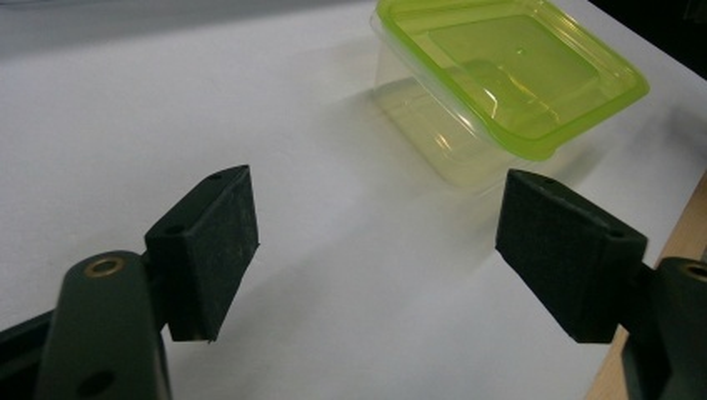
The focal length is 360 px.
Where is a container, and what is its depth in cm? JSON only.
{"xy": [479, 117], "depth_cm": 14.4}
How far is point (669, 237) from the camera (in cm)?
22.2
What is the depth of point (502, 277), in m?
0.17
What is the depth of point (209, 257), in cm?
7.2
